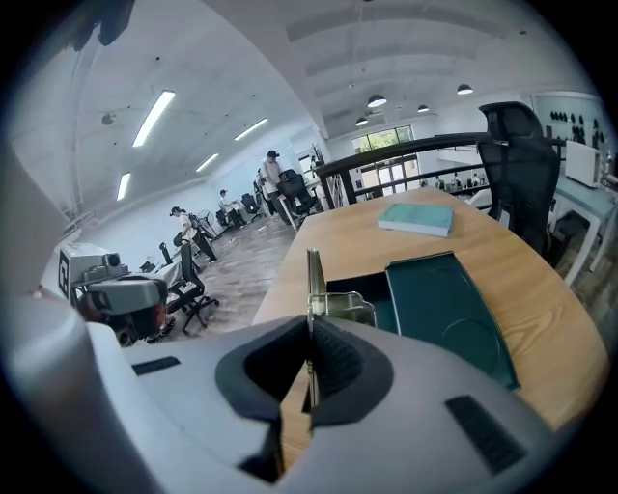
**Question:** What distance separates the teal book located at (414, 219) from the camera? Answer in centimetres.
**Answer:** 42 centimetres.

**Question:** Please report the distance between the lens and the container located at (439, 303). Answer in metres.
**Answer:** 0.16 metres.

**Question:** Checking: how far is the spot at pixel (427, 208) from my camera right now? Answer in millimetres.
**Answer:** 430 millimetres.

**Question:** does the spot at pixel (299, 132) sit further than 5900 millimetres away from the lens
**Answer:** No.

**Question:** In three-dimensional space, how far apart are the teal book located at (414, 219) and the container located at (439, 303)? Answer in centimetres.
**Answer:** 35 centimetres.

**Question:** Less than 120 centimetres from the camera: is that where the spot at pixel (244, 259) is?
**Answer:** No.

